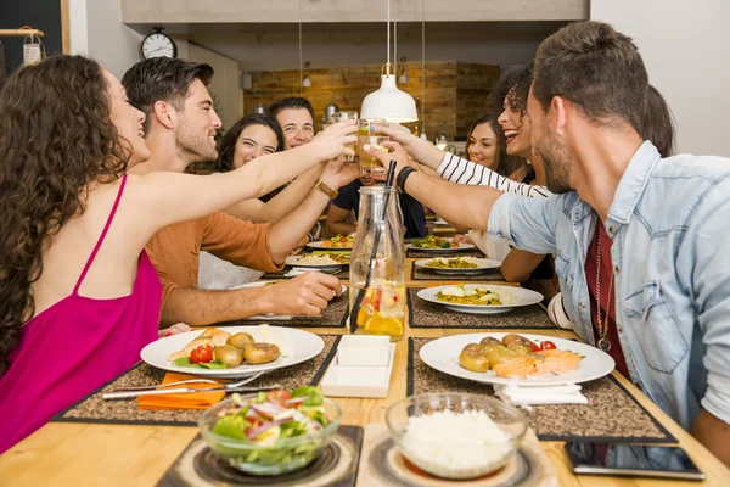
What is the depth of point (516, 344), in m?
1.44
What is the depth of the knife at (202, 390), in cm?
120.7
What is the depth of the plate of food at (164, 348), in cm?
136.6
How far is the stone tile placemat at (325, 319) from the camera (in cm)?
183.3
